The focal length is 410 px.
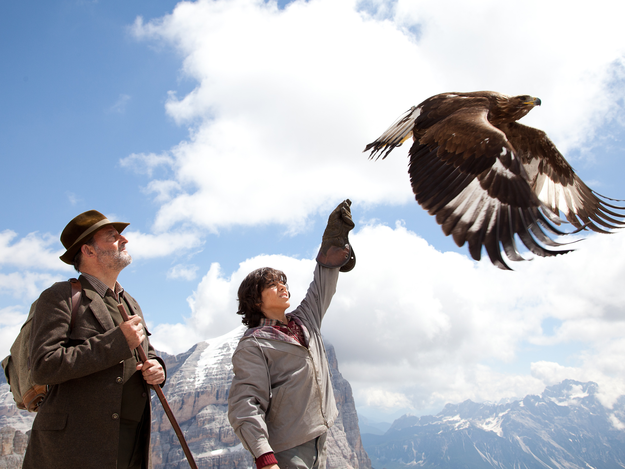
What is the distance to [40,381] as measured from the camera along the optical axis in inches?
87.1

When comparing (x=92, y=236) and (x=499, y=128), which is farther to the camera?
(x=499, y=128)

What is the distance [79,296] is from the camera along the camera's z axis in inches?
102

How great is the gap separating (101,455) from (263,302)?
1304 millimetres

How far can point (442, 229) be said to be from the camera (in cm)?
290

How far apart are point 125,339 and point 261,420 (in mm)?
919

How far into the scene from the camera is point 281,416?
2.51 m

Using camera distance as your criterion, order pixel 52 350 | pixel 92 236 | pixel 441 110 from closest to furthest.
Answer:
pixel 52 350
pixel 92 236
pixel 441 110

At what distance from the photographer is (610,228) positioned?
395 cm

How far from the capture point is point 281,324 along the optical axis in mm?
2869

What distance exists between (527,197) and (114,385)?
3072 mm

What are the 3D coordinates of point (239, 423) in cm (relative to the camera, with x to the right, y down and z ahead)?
(-41, 105, 227)

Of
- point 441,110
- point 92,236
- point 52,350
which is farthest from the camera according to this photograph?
point 441,110

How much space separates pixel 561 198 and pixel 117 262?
4536mm

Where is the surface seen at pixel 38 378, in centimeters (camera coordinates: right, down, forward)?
(-147, 78, 221)

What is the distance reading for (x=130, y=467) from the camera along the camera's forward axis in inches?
103

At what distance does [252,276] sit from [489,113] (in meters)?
3.02

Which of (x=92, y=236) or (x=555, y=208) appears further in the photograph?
(x=555, y=208)

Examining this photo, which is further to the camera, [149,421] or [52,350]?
[149,421]

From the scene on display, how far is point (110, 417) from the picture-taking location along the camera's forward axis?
2.41m

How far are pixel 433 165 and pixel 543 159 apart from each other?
2.01m

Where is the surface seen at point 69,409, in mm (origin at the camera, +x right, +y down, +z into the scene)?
(-1387, 999, 2340)

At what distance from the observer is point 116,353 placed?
234 cm
